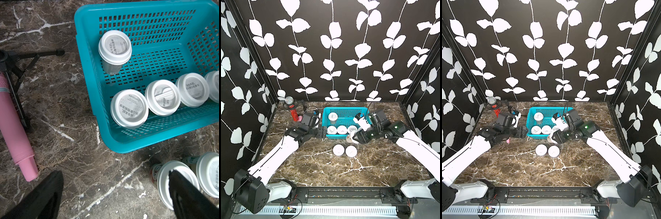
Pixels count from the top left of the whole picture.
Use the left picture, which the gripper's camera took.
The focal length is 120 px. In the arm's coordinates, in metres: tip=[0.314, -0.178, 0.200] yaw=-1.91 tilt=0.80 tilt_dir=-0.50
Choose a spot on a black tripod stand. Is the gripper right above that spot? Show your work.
Black tripod stand: at (13, 66)
Where the gripper would land: (101, 158)
Error right in the picture ≈ -0.173 m
Error up in the picture ≈ 0.157 m
Picture right, in the arm's axes = (cos(yaw), sin(yaw)) = (cos(-1.91), sin(-1.91)) = (-0.333, -0.943)
Picture up, in the arm's axes = (-sin(yaw), cos(yaw)) = (0.943, -0.333)
Move = error right × picture right + error up × picture up = -0.173 × (-0.333, -0.943) + 0.157 × (0.943, -0.333) = (0.206, 0.111) m
Goal = tip + move = (0.314, -0.178) + (0.206, 0.111) = (0.520, -0.067) m
Length of the move = √(0.206² + 0.111²) = 0.234 m
Lined up (within 0.02 m)? 0.234 ≥ 0.02, so no
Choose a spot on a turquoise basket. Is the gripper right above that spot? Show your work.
Turquoise basket: at (152, 8)
Where the gripper would land: (101, 158)
Error right in the picture ≈ 0.092 m
Error up in the picture ≈ 0.292 m
Picture right, in the arm's axes = (cos(yaw), sin(yaw)) = (cos(-1.91), sin(-1.91)) = (-0.333, -0.943)
Picture up, in the arm's axes = (-sin(yaw), cos(yaw)) = (0.943, -0.333)
Move = error right × picture right + error up × picture up = 0.092 × (-0.333, -0.943) + 0.292 × (0.943, -0.333) = (0.245, -0.184) m
Goal = tip + move = (0.314, -0.178) + (0.245, -0.184) = (0.559, -0.362) m
Length of the move = √(0.245² + (-0.184)²) = 0.306 m
Lined up (within 0.02 m)? 0.306 ≥ 0.02, so no
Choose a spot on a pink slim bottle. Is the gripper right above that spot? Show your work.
Pink slim bottle: at (6, 117)
Where the gripper would land: (101, 158)
Error right in the picture ≈ -0.181 m
Error up in the picture ≈ 0.070 m
Picture right, in the arm's axes = (cos(yaw), sin(yaw)) = (cos(-1.91), sin(-1.91)) = (-0.333, -0.943)
Picture up, in the arm's axes = (-sin(yaw), cos(yaw)) = (0.943, -0.333)
Move = error right × picture right + error up × picture up = -0.181 × (-0.333, -0.943) + 0.070 × (0.943, -0.333) = (0.126, 0.147) m
Goal = tip + move = (0.314, -0.178) + (0.126, 0.147) = (0.440, -0.031) m
Length of the move = √(0.126² + 0.147²) = 0.194 m
Lined up (within 0.02 m)? 0.194 ≥ 0.02, so no
